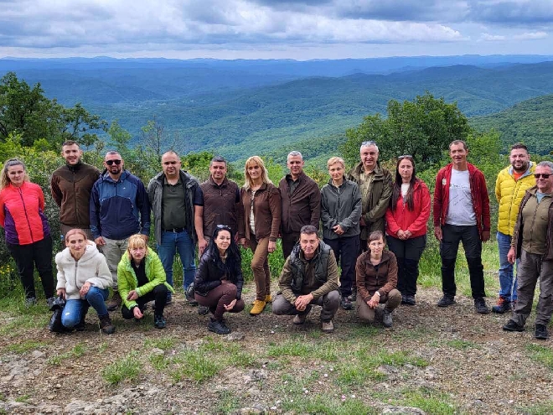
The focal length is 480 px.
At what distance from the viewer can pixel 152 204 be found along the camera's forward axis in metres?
6.51

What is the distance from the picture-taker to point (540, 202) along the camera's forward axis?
515cm

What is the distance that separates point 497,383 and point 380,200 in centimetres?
258

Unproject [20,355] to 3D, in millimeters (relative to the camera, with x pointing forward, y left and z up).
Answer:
(5335, 2753, -1601)

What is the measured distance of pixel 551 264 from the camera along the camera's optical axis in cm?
518

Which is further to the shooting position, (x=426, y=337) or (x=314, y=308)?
(x=314, y=308)

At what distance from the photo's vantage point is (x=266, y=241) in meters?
6.27

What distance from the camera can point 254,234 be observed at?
249 inches

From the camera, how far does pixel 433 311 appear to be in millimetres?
6461

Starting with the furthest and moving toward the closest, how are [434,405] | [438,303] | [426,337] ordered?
[438,303] → [426,337] → [434,405]

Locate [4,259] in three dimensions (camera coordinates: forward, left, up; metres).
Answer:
(8.01, 4.38, -0.84)

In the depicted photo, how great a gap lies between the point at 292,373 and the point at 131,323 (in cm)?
245

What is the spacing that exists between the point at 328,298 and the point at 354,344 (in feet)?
2.02

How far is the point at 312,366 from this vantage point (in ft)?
16.1

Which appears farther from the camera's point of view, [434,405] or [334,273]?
[334,273]

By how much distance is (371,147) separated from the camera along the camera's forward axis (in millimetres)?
6079

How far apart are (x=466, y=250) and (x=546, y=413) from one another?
2646 millimetres

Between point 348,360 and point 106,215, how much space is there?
3544 millimetres

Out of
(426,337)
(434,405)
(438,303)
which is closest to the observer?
(434,405)

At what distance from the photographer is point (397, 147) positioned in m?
38.3

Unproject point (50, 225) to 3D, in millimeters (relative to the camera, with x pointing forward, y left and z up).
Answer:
(8347, 3815, -312)

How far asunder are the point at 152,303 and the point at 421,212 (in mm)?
4068
